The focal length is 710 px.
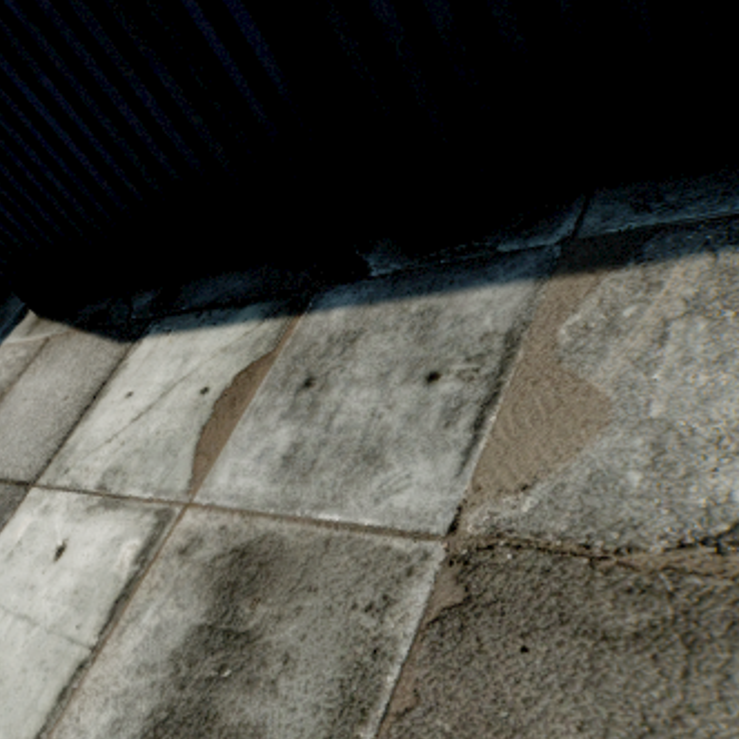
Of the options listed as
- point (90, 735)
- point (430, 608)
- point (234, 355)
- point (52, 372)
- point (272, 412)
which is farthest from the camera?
point (52, 372)

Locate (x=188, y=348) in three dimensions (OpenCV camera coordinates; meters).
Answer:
(-1.56, -0.17, 5.92)

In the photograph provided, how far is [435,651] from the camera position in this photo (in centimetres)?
290

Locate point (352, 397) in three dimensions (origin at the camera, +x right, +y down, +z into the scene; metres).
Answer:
(-0.12, 0.18, 4.35)

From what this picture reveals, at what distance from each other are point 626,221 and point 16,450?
17.5ft

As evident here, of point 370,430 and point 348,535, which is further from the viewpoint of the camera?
point 370,430

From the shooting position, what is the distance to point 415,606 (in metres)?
3.10

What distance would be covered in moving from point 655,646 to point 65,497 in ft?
14.0

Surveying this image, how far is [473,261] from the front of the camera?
4.74 m

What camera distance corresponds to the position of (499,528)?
3195 millimetres

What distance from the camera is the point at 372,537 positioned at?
3.49 metres

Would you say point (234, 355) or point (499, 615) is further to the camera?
point (234, 355)

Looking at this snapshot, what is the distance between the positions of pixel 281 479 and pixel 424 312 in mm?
1383

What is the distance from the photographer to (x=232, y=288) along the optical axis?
6.29m

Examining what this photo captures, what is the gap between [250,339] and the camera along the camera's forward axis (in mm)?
5482

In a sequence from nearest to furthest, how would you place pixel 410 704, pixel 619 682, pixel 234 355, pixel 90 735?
pixel 619 682, pixel 410 704, pixel 90 735, pixel 234 355

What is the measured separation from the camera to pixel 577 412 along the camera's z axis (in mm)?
3463

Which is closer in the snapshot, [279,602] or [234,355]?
[279,602]

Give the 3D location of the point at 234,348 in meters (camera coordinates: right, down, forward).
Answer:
(-1.07, -0.15, 5.51)

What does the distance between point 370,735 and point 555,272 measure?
2.68 metres

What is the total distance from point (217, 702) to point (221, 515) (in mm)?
1206

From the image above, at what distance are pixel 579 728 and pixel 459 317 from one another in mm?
2468

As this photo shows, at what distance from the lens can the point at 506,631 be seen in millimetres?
2834
